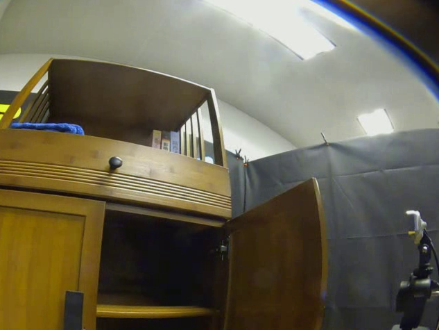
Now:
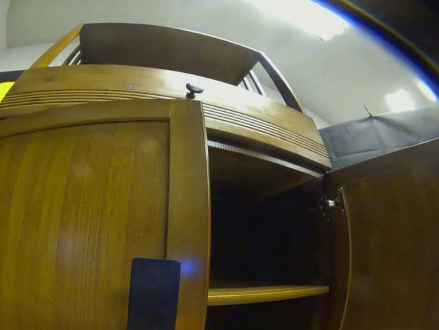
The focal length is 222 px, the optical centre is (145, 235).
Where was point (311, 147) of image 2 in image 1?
[215, 201]
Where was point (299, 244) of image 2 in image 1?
[203, 274]
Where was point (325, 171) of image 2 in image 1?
[225, 220]
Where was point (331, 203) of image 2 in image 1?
[223, 247]
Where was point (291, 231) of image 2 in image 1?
[199, 263]
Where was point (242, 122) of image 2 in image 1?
[150, 189]
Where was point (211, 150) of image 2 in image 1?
[122, 212]
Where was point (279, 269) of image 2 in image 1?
[190, 292]
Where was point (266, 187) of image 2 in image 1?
[179, 229]
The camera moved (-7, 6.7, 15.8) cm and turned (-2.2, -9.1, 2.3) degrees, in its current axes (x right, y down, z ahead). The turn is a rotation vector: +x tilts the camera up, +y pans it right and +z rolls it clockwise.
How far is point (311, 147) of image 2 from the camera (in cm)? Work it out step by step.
Match in image 1: (215, 201)
Lens distortion: too large to triangulate
Depth by eye ≈ 28.5 cm
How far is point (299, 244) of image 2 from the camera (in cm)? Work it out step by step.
Match in image 1: (203, 274)
Lens distortion: too large to triangulate
Depth by eye ≈ 37.1 cm
